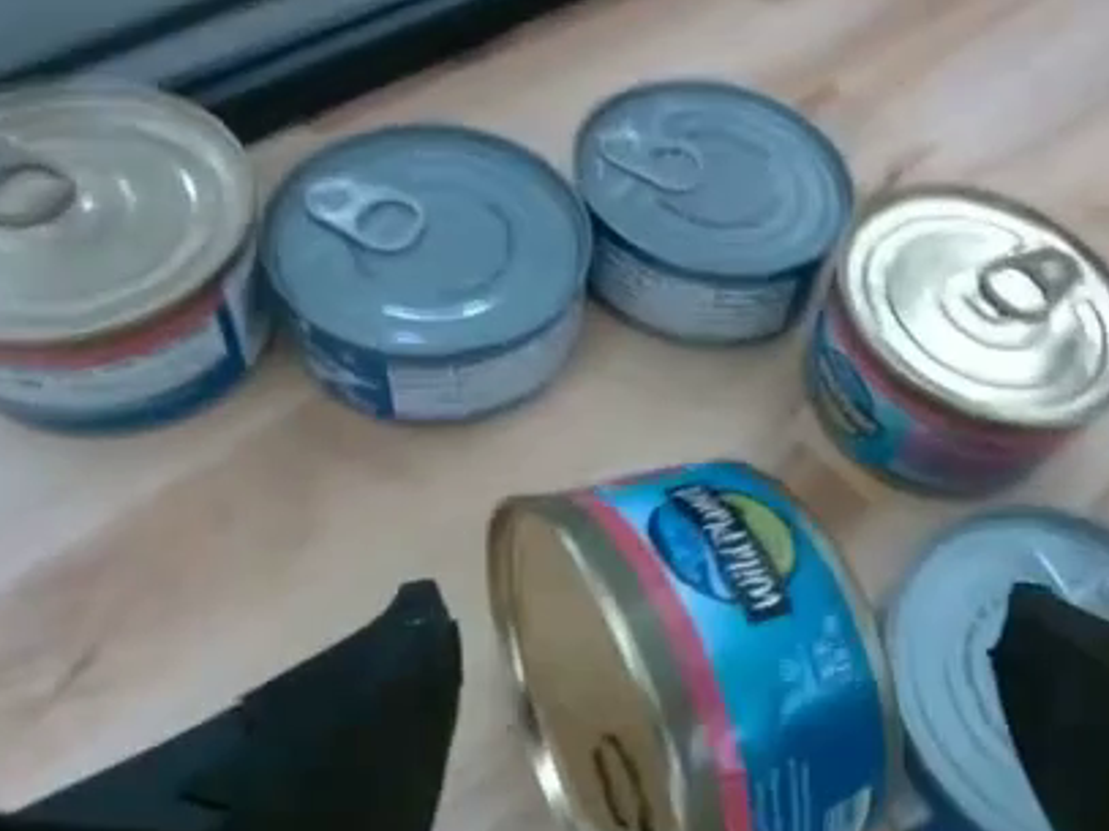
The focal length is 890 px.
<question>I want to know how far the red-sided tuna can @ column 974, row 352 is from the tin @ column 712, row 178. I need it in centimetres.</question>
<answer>9.6 cm or so.</answer>
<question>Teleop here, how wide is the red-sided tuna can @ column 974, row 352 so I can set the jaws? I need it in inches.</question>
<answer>My estimate is 3.0 in.</answer>
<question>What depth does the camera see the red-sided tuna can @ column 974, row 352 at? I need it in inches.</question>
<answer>I'd say 9.1 in.</answer>
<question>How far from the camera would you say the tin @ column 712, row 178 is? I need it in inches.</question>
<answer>It's about 10.6 in away.</answer>
